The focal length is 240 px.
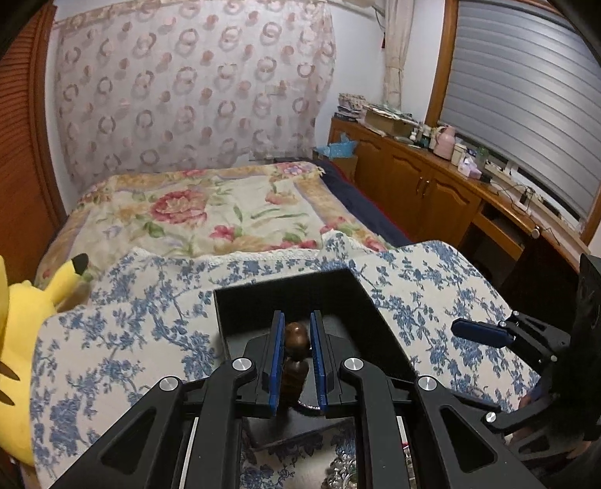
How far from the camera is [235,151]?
1850mm

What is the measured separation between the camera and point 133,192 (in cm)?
91.9

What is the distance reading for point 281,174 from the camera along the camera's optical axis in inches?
48.38

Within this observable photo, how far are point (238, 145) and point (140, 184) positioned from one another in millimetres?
1041

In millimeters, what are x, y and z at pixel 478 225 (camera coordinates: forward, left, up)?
(1026, -954, 119)

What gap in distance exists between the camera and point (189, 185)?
104.6 cm

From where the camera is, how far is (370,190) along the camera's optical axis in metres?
1.756

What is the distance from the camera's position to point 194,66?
4.162 feet

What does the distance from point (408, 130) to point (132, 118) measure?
6.733ft

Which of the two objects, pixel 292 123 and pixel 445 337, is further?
pixel 292 123

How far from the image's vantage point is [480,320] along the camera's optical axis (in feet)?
0.857

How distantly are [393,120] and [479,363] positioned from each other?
1.653 m

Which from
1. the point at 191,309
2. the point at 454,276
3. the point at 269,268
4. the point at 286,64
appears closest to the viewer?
the point at 191,309

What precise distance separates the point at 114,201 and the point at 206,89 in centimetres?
115.3

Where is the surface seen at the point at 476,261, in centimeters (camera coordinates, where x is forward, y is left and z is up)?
(128.4, -117.6, -9.2)

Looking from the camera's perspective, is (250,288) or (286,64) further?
(286,64)

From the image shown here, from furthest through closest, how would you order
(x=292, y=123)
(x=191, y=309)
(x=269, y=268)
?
(x=292, y=123) → (x=269, y=268) → (x=191, y=309)

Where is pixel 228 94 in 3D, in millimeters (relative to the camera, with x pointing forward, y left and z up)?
(1526, 550, 1165)

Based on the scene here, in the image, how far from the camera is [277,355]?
85mm

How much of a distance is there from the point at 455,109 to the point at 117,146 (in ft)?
8.517

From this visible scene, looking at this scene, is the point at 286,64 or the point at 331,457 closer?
the point at 331,457

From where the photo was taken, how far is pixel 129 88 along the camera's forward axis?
1126mm

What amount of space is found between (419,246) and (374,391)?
370 millimetres
